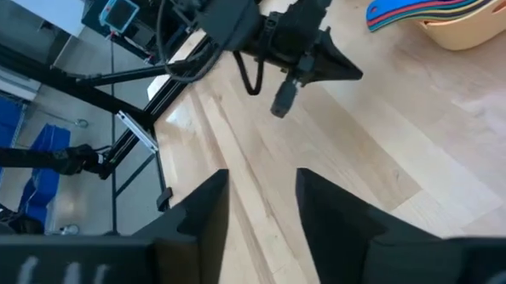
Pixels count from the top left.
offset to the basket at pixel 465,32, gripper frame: Right 0.239 m, then up 0.054 m, then forward 0.218 m
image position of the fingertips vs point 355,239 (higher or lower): Higher
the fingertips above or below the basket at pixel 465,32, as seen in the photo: Below
